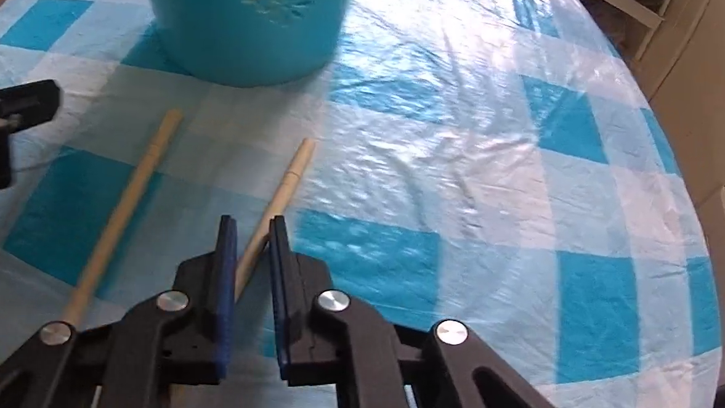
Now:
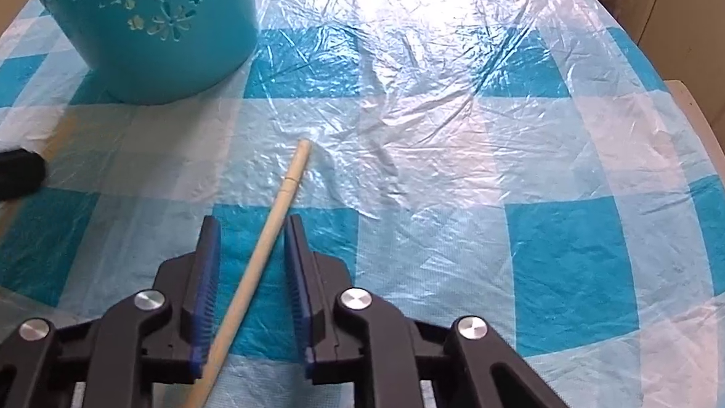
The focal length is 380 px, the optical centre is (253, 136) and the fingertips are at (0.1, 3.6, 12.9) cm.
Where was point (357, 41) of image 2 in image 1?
[437, 68]
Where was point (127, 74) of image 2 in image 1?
[214, 47]
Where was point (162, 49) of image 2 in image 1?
[265, 31]
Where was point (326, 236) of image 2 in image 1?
[414, 257]
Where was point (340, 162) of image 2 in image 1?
[427, 186]
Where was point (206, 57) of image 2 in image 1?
[302, 50]
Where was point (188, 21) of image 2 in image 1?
[302, 9]
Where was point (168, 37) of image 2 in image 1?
[277, 20]
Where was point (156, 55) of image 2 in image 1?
[256, 36]
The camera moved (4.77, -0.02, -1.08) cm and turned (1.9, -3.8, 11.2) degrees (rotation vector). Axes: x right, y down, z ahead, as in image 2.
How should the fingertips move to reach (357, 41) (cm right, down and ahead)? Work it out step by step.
In image 1: (437, 68)
Lens distortion: too large to triangulate
Estimated depth ~ 18.9 cm
Right of the camera ~ 5.4 cm
Down from the camera ~ -5.0 cm
Offset = (right, down, depth) - fingertips = (5.4, -5.0, 18.9) - (0.1, 3.6, 12.9) = (5.3, -8.6, 6.0) cm
Between the fingers? no
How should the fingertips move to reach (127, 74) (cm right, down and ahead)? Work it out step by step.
In image 1: (214, 47)
Lens distortion: small
Corrected for the turn = (214, 47) rotated by (-1.9, 3.8, -11.2) degrees = (224, 67)
Parallax in x = 224 - 127 = 97 px
Pixels from centre = 224 - 253 = -29 px
Depth = (focal length * move right - pixels from centre * move ahead) / parallax = (380 * 4.77 - (-29) * (-1.08)) / 97 = (1812.6 - 31.32) / 97 = 1781.28 / 97 = 18.4 cm
Right of the camera ~ -6.4 cm
Down from the camera ~ -3.2 cm
Offset = (right, down, depth) - fingertips = (-6.4, -3.2, 18.4) - (0.1, 3.6, 12.9) = (-6.5, -6.8, 5.5) cm
Between the fingers? no
